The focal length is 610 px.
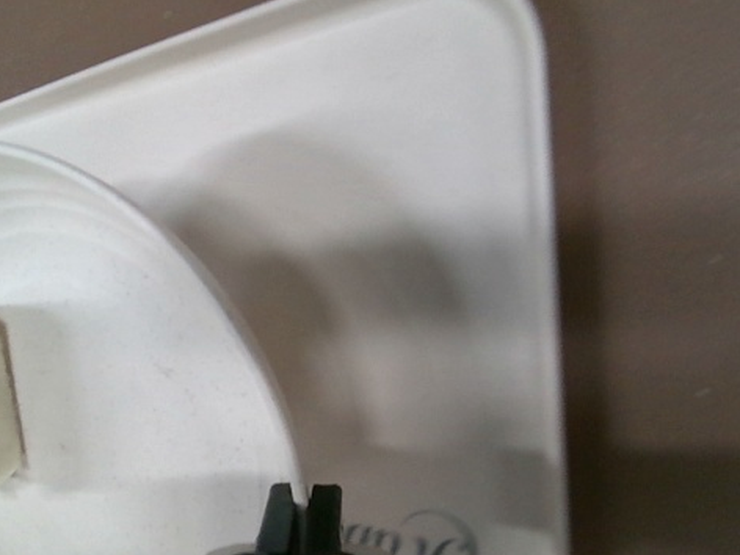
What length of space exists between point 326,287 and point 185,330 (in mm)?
50

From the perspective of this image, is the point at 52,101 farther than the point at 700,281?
Yes

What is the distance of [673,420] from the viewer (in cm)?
15.7

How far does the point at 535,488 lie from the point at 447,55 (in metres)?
0.126

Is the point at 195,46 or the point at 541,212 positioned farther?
the point at 195,46

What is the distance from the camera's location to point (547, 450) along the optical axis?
17.0cm

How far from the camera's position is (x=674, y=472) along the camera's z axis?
0.157 m

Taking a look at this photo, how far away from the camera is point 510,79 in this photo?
16.7cm

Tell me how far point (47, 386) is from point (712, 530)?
0.669 ft

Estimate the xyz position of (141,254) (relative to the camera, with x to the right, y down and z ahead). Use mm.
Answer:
(-67, -7, 176)

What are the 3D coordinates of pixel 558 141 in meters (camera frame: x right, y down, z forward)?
(0.050, -0.036, 0.166)

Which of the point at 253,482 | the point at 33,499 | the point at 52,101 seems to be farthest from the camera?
the point at 52,101

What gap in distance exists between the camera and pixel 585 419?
0.549ft

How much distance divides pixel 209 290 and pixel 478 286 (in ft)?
0.249

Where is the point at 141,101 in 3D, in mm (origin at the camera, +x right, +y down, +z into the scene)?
(-92, -71, 243)

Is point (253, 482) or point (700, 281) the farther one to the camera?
point (253, 482)

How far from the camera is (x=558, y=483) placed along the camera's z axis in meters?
0.170

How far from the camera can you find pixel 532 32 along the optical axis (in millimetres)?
162

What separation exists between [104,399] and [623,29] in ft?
0.608

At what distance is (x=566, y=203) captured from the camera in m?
0.166

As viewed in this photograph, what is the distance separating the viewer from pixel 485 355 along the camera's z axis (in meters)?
0.177

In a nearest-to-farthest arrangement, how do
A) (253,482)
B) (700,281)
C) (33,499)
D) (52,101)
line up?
(700,281)
(253,482)
(33,499)
(52,101)

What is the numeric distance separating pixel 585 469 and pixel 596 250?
6.1cm
